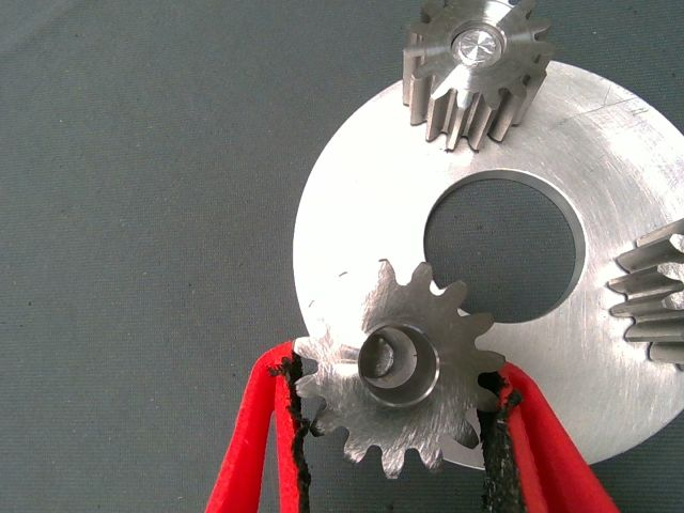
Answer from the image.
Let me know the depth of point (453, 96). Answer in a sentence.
As far as I can tell, point (453, 96) is 11.4 cm from the camera.
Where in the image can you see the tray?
I can't spot any tray.
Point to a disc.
(353, 230)
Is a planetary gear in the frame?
yes
